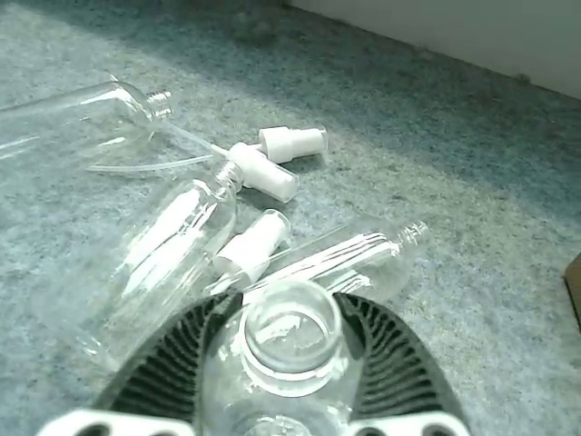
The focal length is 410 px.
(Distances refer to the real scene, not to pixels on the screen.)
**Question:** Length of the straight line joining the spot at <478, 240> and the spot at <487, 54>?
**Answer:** The distance is about 22.4 centimetres.

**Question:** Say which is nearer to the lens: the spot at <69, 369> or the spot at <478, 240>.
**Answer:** The spot at <69, 369> is in front.

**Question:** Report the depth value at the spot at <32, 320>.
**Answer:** Approximately 18.1 centimetres.

